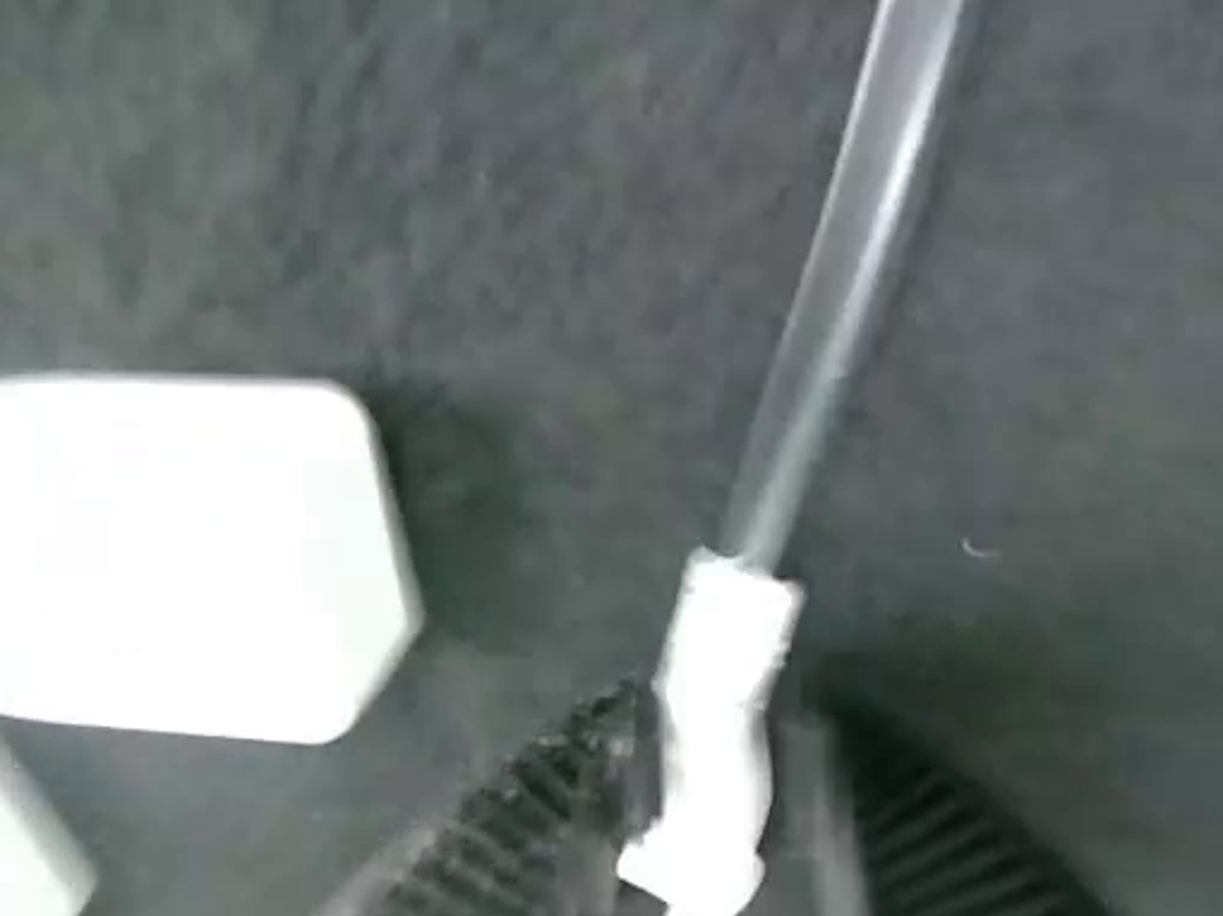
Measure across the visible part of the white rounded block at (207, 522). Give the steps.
Physical span ≈ 3.4 cm
Endpoints: (205, 736), (210, 378)
Apparent span = √((210 - 205)² + (736 - 378)²) = 358 px
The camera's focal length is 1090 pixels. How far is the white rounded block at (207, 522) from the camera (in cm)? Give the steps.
Depth = focal length × physical span / apparent span = 1090 × 3.4 / 358 = 10.4 cm
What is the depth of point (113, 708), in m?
0.104
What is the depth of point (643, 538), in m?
0.114
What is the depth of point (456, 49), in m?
0.093
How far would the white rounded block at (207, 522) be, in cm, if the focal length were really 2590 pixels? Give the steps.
Depth = focal length × physical span / apparent span = 2590 × 3.4 / 358 = 24.6 cm
